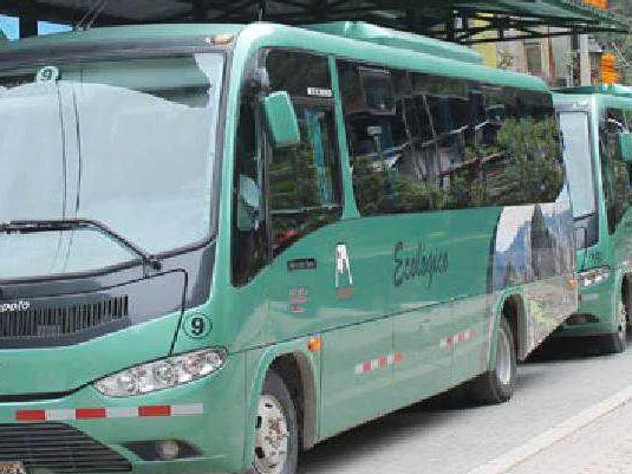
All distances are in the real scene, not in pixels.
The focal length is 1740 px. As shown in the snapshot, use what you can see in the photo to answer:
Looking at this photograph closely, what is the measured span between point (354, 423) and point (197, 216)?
259cm

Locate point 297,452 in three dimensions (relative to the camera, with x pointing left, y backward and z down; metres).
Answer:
(0.11, -10.47, 1.29)

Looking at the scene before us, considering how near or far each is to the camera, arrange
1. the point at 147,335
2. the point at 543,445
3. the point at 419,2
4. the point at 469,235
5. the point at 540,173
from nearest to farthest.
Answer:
the point at 147,335 → the point at 543,445 → the point at 469,235 → the point at 540,173 → the point at 419,2

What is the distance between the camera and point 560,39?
164 feet

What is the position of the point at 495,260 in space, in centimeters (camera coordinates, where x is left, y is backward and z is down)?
(-153, -1480, 20)

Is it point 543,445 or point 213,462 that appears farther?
point 543,445

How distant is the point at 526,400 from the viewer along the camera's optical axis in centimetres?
1528

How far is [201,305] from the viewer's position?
9.20 metres

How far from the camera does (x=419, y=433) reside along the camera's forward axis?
1330 centimetres

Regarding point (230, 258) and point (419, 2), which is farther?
point (419, 2)

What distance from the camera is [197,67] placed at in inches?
390

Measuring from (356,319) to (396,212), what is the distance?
1.20 meters

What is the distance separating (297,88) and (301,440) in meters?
2.17

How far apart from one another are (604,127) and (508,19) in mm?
3780

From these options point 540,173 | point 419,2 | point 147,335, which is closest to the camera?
point 147,335

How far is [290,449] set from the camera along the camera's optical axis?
10.3m

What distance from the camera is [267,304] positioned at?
9.87 meters

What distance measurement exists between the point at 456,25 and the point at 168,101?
17468 millimetres

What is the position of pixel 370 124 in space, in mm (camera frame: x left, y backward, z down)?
(-374, -11925, -772)

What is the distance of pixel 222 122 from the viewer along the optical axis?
969cm

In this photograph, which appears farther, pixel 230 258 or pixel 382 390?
pixel 382 390

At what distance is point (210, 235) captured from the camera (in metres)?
9.37

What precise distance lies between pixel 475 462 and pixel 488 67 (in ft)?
16.9
